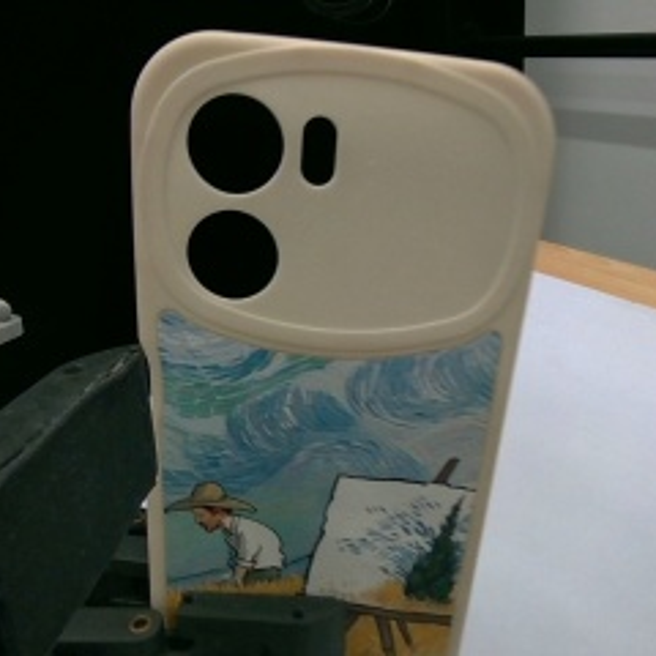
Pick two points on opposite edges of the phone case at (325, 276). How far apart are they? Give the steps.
Actual size ≈ 12.6 cm
Edges: (288, 595), (352, 47)
Apparent size = sqrt((352 - 288)^2 + (595 - 47)^2) = 552 px
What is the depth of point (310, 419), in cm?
13.3
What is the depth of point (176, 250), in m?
0.120
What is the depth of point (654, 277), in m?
0.552
